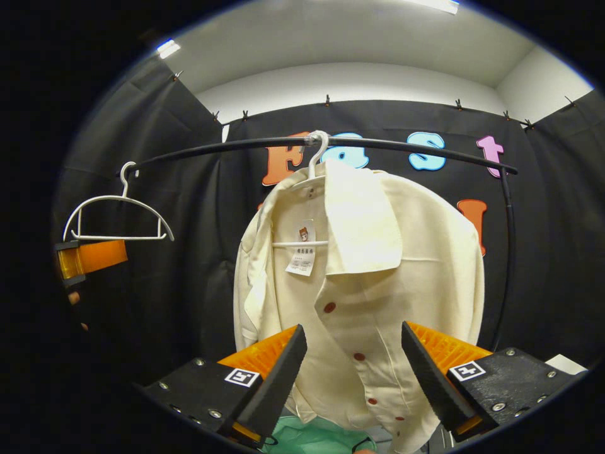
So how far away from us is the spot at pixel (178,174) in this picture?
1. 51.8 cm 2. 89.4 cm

2

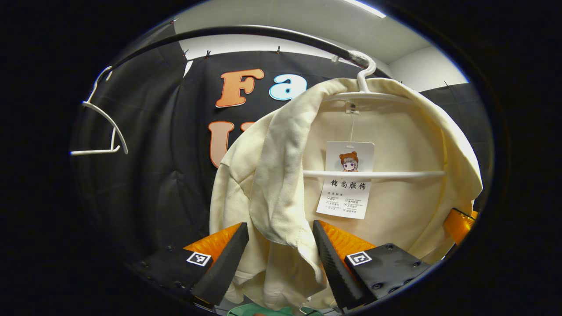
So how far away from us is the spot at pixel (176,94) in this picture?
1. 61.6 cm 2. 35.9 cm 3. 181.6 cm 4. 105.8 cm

1

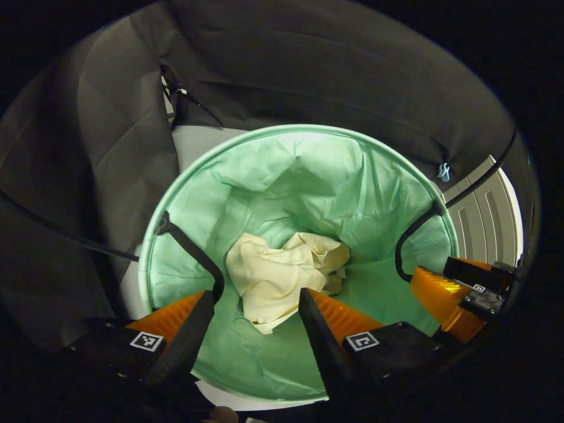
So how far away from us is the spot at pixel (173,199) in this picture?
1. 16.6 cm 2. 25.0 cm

1

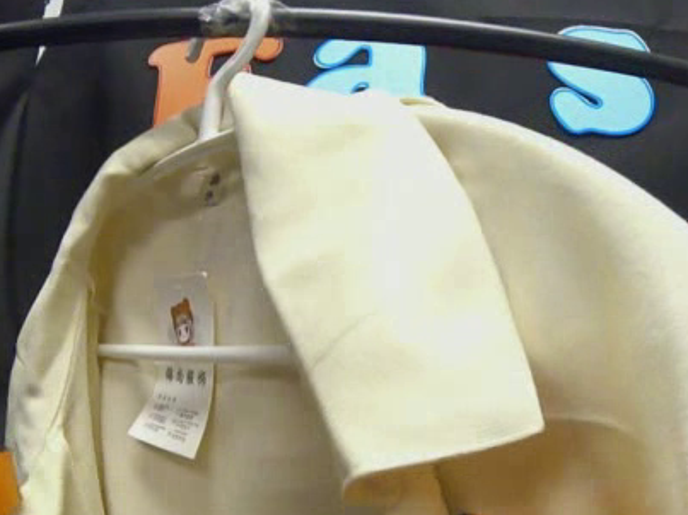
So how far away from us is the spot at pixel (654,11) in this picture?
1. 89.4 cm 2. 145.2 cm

1

